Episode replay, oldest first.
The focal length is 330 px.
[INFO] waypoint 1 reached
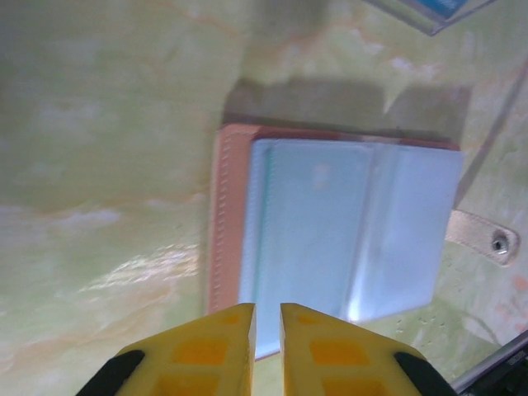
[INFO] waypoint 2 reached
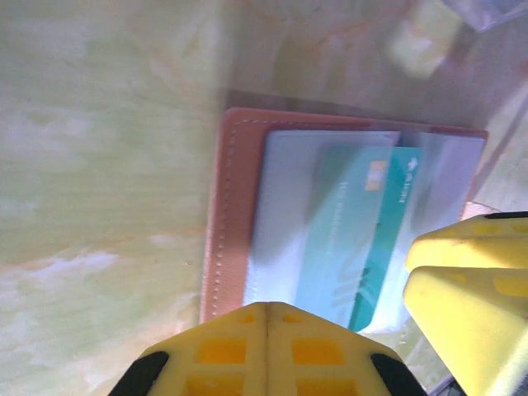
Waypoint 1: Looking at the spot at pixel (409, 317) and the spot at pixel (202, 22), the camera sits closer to the spot at pixel (202, 22).
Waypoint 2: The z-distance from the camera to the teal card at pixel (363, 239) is 12.4 cm.
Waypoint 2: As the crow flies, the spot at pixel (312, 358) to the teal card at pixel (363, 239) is 6.3 cm.
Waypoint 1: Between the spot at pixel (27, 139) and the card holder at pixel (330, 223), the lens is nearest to the spot at pixel (27, 139).
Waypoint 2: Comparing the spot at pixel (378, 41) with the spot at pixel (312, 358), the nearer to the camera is the spot at pixel (312, 358).
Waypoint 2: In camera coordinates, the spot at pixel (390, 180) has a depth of 12.1 cm.
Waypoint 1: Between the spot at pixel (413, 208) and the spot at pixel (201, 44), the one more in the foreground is the spot at pixel (201, 44).
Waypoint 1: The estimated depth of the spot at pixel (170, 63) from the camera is 10.2 cm.
